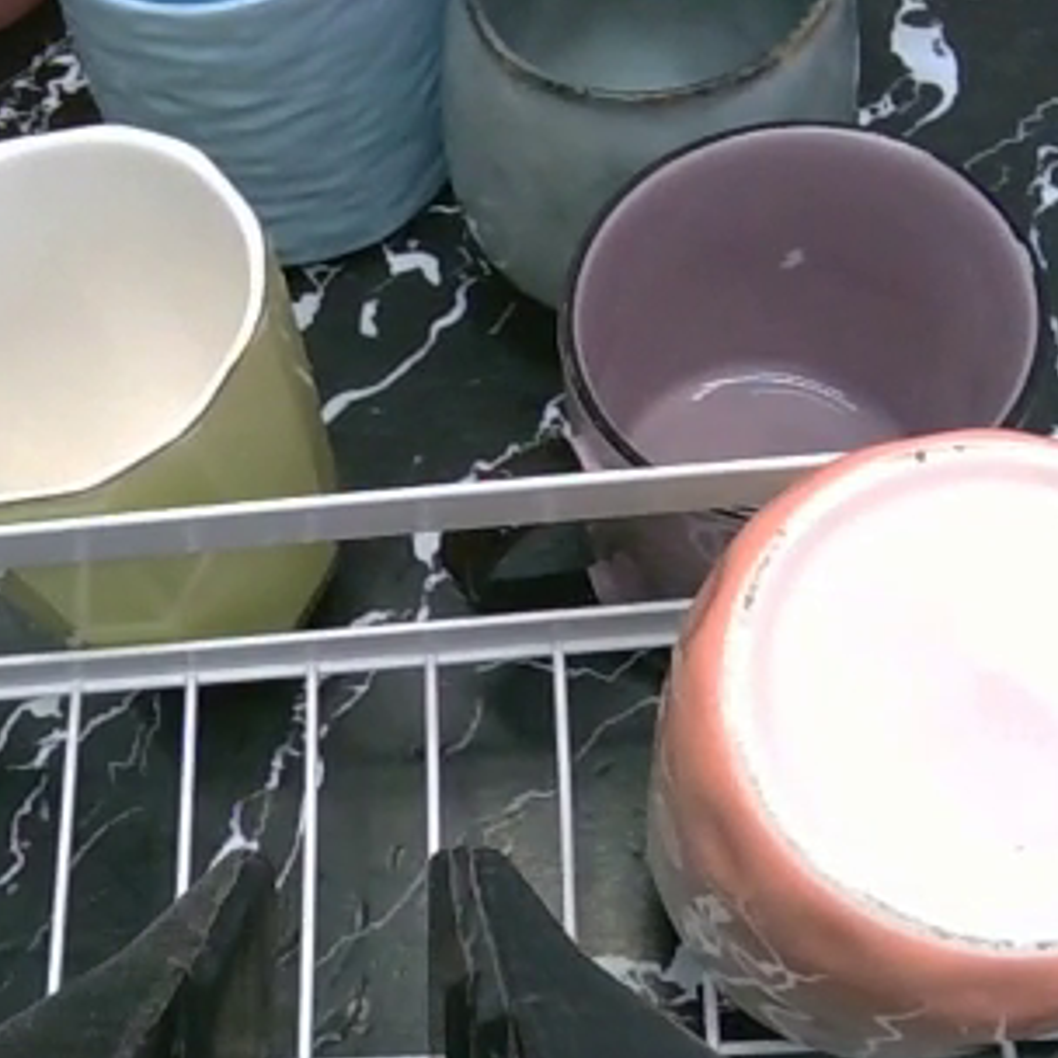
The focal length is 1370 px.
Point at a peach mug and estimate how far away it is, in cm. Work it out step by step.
Pixel: (976, 784)
Endpoints: (1010, 1039), (1014, 434)
Size in the image = √((1014 − 1010)² + (1039 − 434)²) = 605 px
Actual size ≈ 8.2 cm
Depth = focal length × actual size ÷ size in the image = 1370 × 8.2 ÷ 605 = 18.6 cm
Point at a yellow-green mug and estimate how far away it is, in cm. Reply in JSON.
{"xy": [57, 339], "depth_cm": 25.1}
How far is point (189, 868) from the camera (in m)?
0.326
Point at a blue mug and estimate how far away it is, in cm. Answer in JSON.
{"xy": [259, 12], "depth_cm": 29.8}
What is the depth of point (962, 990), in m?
0.172
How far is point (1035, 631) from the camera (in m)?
0.177
